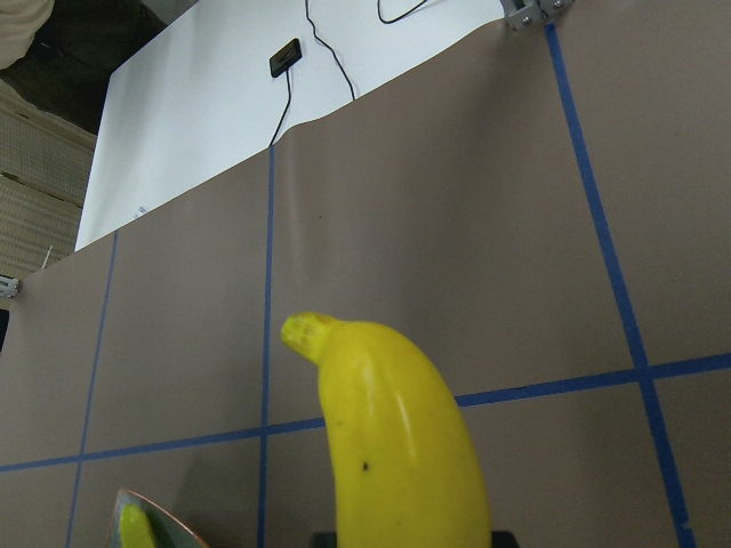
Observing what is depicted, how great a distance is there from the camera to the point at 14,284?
1.158 metres

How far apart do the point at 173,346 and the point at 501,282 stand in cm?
49.6

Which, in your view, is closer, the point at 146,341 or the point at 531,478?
the point at 531,478

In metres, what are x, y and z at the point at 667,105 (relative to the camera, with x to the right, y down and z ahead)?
(0.254, -0.140, 0.442)

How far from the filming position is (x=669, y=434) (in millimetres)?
372

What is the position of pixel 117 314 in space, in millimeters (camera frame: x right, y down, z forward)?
(-415, 71, 878)

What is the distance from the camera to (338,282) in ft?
1.979

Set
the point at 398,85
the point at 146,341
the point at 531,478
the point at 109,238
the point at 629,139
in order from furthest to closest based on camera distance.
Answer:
the point at 109,238 → the point at 146,341 → the point at 398,85 → the point at 629,139 → the point at 531,478

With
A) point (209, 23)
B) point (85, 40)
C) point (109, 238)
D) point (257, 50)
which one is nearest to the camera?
point (109, 238)

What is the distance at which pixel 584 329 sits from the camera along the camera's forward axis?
428 millimetres

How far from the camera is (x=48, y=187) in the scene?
5.917 feet

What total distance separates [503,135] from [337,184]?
21.4cm

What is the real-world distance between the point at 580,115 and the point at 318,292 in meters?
0.333

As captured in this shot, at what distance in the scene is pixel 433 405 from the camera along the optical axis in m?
0.151

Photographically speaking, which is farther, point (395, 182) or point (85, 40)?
point (85, 40)

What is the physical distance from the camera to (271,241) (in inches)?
27.44

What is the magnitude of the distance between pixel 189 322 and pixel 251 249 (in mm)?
146

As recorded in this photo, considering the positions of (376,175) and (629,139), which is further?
(376,175)

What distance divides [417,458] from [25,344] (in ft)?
3.790

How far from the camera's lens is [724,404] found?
358mm

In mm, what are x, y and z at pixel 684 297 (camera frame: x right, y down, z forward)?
(237, 19, 392)

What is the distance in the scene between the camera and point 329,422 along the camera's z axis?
0.161m

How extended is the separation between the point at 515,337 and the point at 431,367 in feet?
1.033
